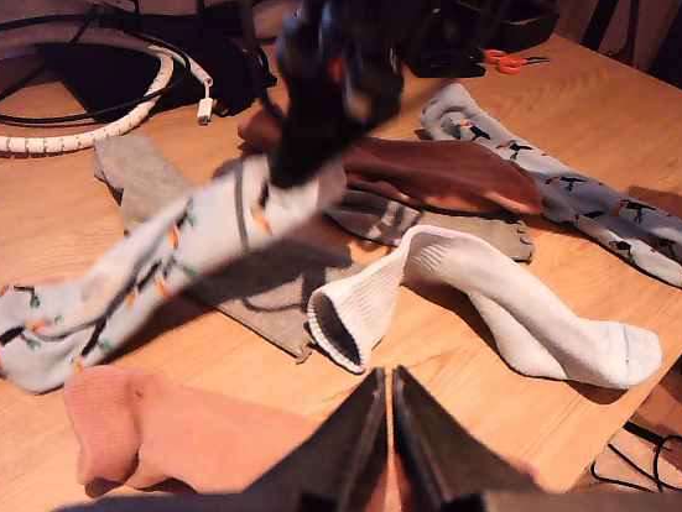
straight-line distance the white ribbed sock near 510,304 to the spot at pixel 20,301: 0.277 m
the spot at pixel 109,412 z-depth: 0.250 m
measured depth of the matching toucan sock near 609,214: 0.431 m
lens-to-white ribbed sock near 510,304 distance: 0.322 m
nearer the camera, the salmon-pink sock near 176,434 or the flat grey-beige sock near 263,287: the salmon-pink sock
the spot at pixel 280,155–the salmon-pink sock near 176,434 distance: 0.141 m
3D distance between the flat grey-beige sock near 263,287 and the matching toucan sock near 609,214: 0.275 m
